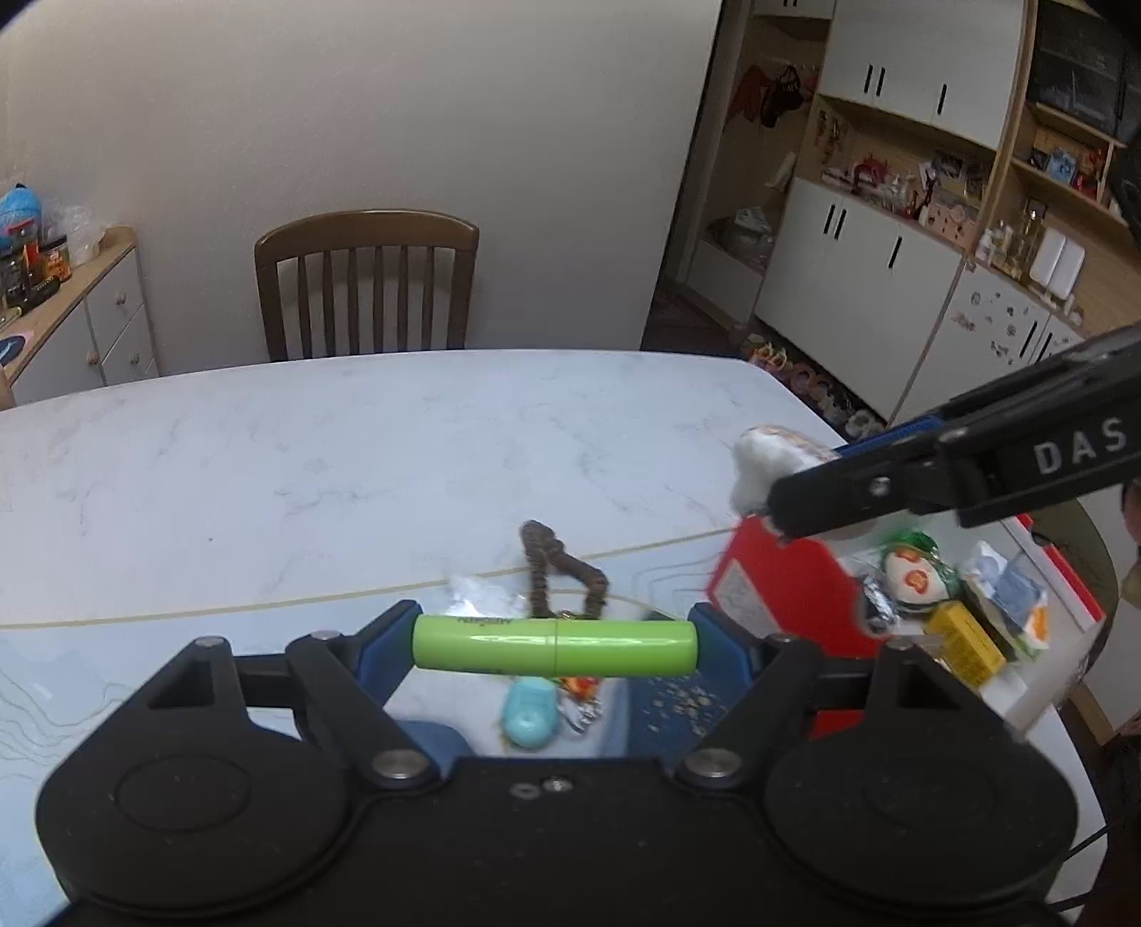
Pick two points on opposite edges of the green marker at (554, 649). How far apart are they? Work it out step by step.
Physical size ≈ 1.7 cm
Edge pixels: (554, 679), (556, 619)
Size in pixels = sqrt((556 - 554)^2 + (679 - 619)^2) = 60 px
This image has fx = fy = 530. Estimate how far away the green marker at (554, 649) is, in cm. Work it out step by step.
Distance from the camera = focal length * physical size / size in pixels = 530 * 1.7 / 60 = 15.0 cm
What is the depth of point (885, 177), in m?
1.888
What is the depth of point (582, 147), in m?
1.050
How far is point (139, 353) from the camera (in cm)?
84.0
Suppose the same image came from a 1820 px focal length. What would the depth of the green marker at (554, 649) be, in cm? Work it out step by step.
Distance from the camera = focal length * physical size / size in pixels = 1820 * 1.7 / 60 = 51.6 cm
